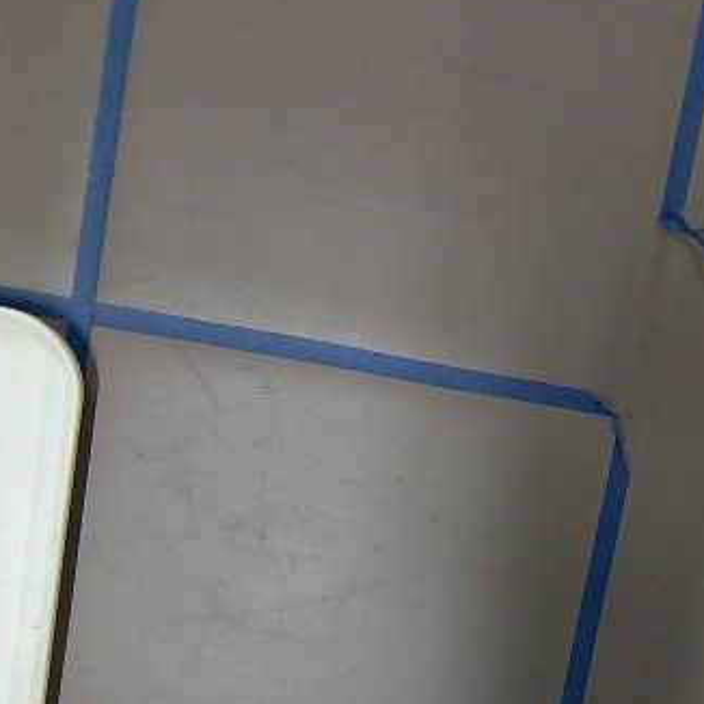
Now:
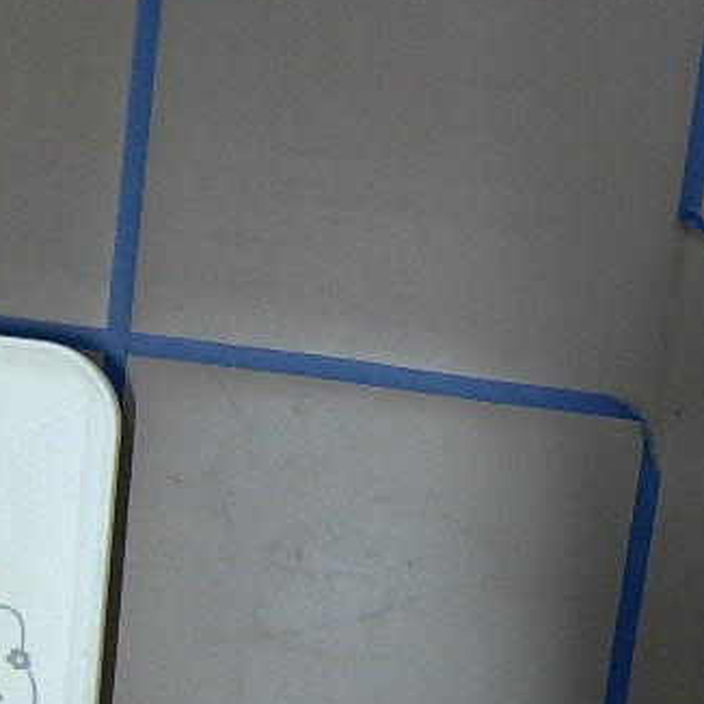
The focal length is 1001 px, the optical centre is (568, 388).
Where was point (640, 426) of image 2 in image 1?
[612, 422]
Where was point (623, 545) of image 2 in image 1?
[588, 538]
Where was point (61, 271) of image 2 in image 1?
[27, 235]
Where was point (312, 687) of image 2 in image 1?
[269, 669]
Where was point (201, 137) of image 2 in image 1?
[180, 106]
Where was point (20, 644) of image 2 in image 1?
out of view
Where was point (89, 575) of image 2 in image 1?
[44, 548]
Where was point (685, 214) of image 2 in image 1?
[667, 215]
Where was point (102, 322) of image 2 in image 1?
[67, 291]
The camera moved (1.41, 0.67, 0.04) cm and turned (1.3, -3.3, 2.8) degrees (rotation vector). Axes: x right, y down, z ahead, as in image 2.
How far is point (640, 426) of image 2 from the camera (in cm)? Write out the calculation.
In image 1: (612, 422)
Lens distortion: small
Corrected for the turn = (612, 422) rotated by (-1.3, 3.3, -2.8) degrees = (672, 441)
Disparity in x = 672 - 640 = 32 px
Pixels from centre = 672 - 568 = 104 px
Depth = (focal length * move right - pixels from centre * move ahead) / disparity = (1001 * 1.41 - 104 * 0.04) / 32 = (1411.41 - 4.16) / 32 = 1407.25 / 32 = 44.0 cm
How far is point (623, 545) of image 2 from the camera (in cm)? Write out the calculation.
In image 1: (588, 538)
Lens distortion: small
Corrected for the turn = (588, 538) rotated by (-1.3, 3.3, -2.8) degrees = (654, 559)
Disparity in x = 654 - 623 = 31 px
Pixels from centre = 654 - 568 = 86 px
Depth = (focal length * move right - pixels from centre * move ahead) / disparity = (1001 * 1.41 - 86 * 0.04) / 31 = (1411.41 - 3.44) / 31 = 1407.97 / 31 = 45.4 cm
